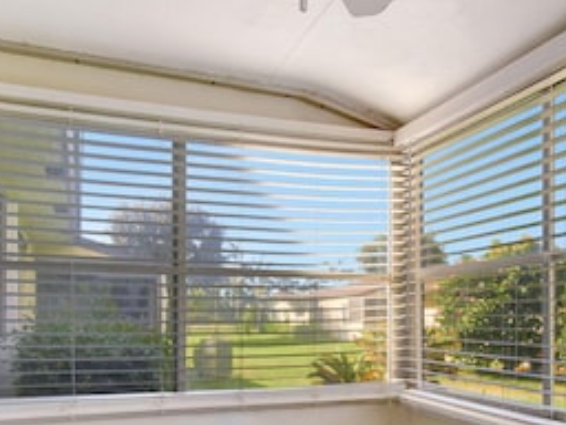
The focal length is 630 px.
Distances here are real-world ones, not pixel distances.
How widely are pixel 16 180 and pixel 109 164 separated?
13.1 inches

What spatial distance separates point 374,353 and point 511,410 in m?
0.83

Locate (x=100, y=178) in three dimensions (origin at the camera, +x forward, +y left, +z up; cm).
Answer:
(249, 69, 11)

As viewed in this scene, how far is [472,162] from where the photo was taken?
7.85ft

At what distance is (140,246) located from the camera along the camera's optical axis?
2505 mm

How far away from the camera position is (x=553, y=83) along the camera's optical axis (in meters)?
1.98

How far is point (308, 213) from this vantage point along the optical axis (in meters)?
2.75

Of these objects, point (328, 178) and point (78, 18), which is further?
point (328, 178)

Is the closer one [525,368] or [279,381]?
[525,368]

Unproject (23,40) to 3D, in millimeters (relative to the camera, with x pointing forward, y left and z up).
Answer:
(2450, 928, 595)

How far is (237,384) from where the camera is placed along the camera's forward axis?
252 cm

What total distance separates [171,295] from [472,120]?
4.40 feet

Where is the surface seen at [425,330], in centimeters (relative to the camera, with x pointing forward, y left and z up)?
(266, -63, -52)

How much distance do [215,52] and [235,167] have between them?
0.45m

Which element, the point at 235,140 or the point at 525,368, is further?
the point at 235,140

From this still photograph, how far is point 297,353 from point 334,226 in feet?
1.91

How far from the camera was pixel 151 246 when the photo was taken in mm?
2522

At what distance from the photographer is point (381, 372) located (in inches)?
109

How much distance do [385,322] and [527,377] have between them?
3.00 ft

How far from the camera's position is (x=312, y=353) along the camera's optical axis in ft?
8.73

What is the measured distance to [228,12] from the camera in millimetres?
2171
